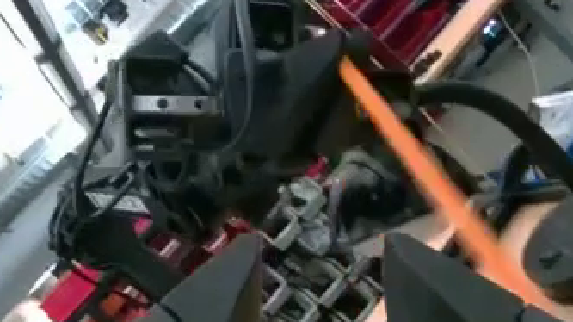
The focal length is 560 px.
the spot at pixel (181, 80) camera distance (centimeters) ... 31.5
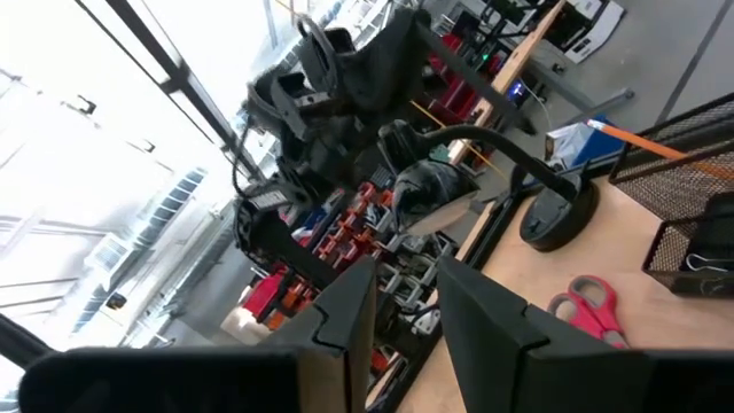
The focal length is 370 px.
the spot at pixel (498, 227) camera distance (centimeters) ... 72.9
